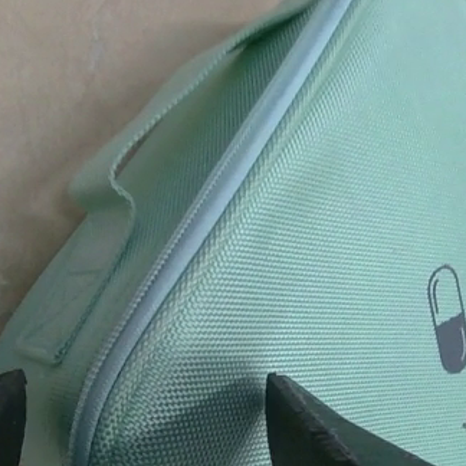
> left or right to line up w/ the mint-green woven-fabric zip case seen at (340, 209)?
right
> how far is the mint-green woven-fabric zip case seen at (340, 209) in front of gripper along the direction its pointing
5.0 centimetres
